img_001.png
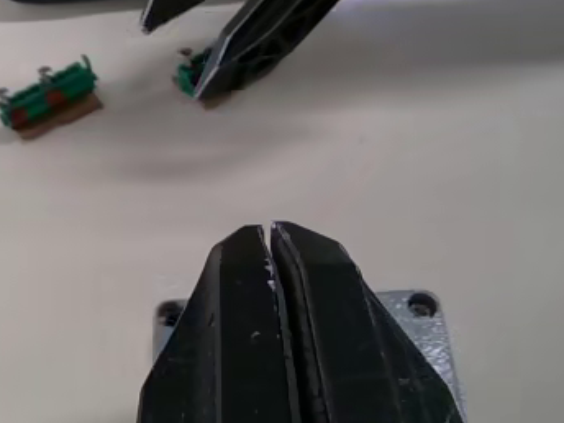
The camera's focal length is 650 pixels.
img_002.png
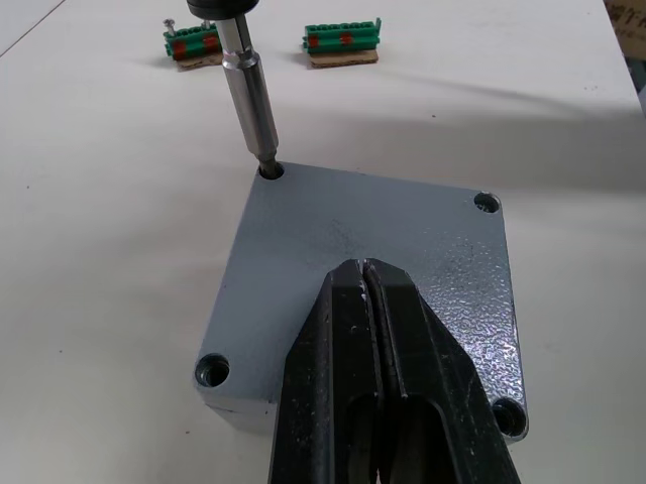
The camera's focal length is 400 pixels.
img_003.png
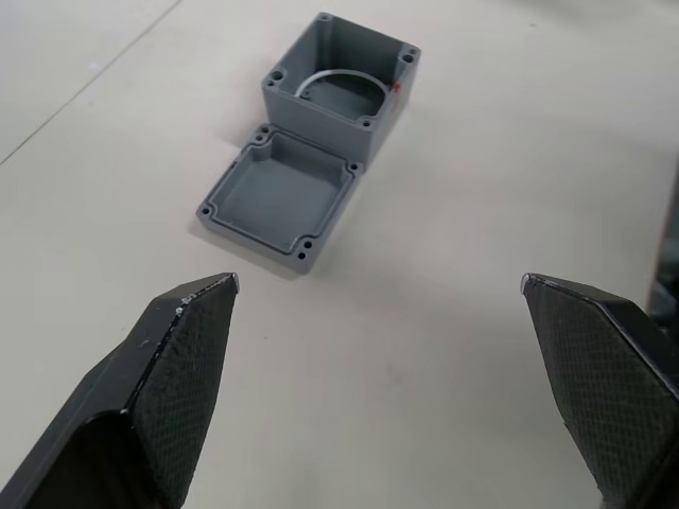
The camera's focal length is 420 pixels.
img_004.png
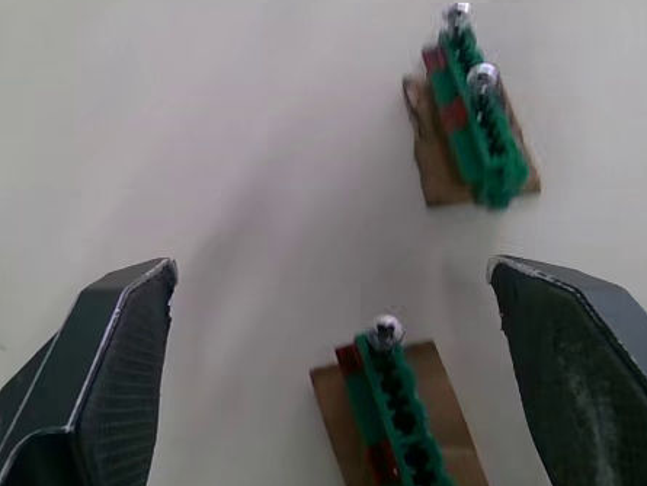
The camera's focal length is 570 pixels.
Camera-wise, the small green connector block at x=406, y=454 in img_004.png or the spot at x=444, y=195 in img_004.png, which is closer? small green connector block at x=406, y=454 in img_004.png
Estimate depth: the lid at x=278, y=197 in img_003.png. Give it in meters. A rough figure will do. 0.26
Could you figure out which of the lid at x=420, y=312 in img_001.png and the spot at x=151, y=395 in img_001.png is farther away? lid at x=420, y=312 in img_001.png
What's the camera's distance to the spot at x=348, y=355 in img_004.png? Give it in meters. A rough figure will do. 0.11
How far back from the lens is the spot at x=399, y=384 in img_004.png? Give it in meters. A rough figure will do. 0.10
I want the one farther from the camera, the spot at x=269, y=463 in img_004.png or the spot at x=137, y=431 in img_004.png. spot at x=269, y=463 in img_004.png
